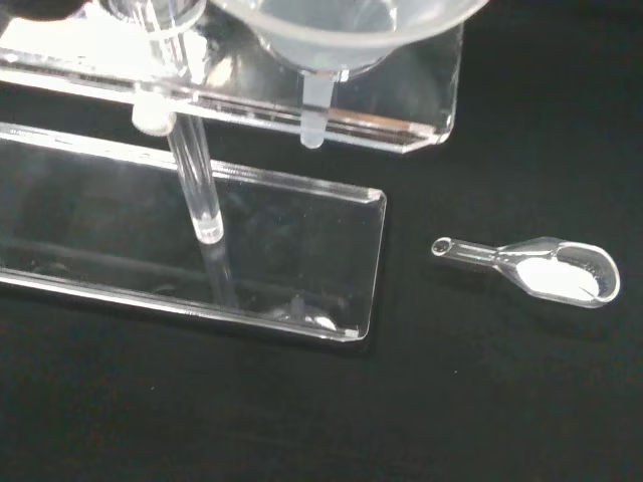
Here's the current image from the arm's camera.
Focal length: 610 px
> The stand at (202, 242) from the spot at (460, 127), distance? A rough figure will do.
7 inches
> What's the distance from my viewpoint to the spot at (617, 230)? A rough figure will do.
15 inches
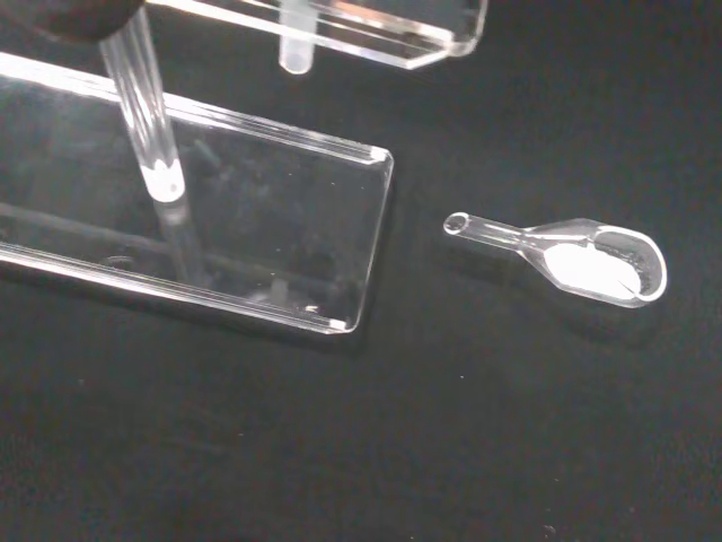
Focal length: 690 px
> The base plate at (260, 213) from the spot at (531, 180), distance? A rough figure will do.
5 inches
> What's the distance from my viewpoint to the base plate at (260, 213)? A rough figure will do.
13 inches
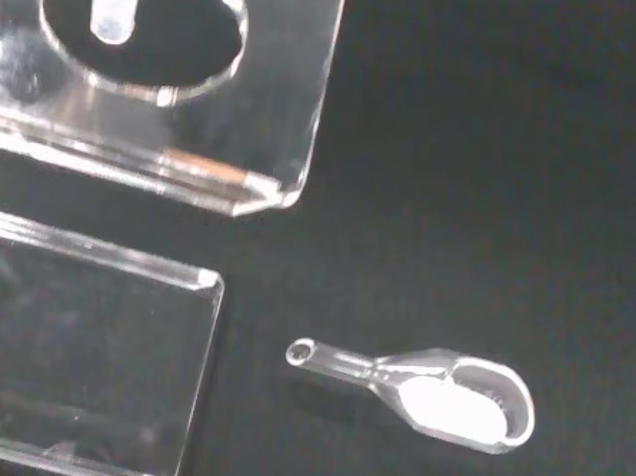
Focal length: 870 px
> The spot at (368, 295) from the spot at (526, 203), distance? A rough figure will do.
4 inches
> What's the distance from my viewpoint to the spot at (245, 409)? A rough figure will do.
14 inches
